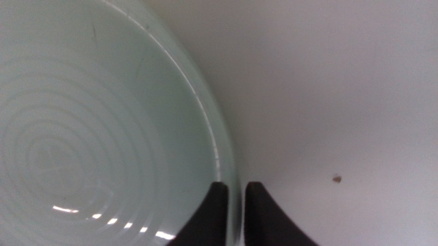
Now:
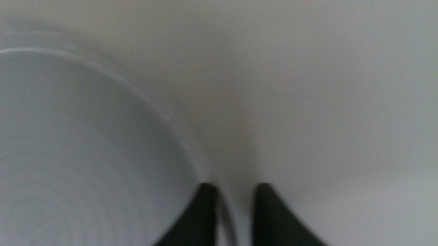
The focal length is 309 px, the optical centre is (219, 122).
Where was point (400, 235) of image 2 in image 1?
out of view
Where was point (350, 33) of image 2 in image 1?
out of view
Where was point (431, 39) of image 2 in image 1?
out of view
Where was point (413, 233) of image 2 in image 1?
out of view
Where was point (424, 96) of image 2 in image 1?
out of view
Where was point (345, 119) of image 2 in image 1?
out of view
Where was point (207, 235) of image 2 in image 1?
on the gripper
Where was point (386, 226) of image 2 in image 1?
out of view
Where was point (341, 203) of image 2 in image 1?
out of view
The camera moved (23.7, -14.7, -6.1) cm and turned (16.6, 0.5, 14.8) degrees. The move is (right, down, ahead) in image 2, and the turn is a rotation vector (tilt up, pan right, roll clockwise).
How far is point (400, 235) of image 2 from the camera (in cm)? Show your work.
Match in image 1: out of view, so can't triangulate
Depth by eye: about 12.7 cm
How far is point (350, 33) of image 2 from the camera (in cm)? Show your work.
Match in image 1: out of view, so can't triangulate
Depth by eye: about 12.5 cm
